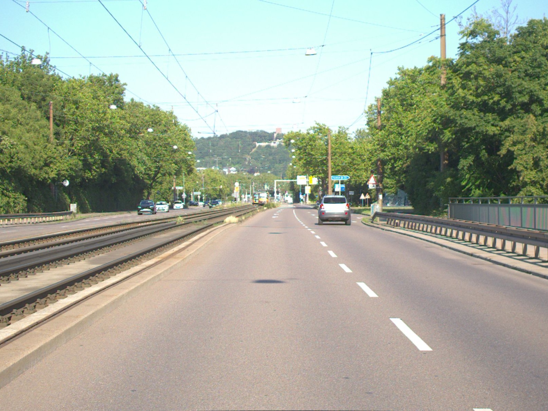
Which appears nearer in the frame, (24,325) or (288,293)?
(24,325)

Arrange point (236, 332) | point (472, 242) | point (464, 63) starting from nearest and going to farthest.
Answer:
point (236, 332) < point (472, 242) < point (464, 63)

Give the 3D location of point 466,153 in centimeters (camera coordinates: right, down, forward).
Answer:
(1228, -331, 7451)

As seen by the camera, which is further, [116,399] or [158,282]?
[158,282]

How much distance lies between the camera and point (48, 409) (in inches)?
329

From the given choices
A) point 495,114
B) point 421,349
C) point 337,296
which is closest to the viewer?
point 421,349

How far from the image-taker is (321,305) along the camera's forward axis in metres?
15.8

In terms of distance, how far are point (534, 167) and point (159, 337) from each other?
4418 cm

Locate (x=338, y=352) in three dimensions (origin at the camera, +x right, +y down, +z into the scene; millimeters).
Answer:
(614, 1398, 11239)

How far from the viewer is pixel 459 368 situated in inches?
405

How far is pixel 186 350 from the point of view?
1124 centimetres

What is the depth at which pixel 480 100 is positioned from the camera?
60572 mm

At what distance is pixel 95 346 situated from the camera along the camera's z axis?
449 inches

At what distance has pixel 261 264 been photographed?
24708 mm

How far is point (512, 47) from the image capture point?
59.6 metres

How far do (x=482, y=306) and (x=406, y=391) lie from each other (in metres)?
7.15

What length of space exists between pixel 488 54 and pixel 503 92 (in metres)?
2.45

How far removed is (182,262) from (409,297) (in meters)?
7.47

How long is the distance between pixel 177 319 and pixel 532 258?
14.0 meters

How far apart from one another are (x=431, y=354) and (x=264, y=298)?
5736 millimetres

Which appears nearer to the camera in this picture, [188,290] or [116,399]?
[116,399]

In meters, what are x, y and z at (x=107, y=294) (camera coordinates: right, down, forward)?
(-2.19, 1.16, 15.45)

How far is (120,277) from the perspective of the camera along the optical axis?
18.7 m
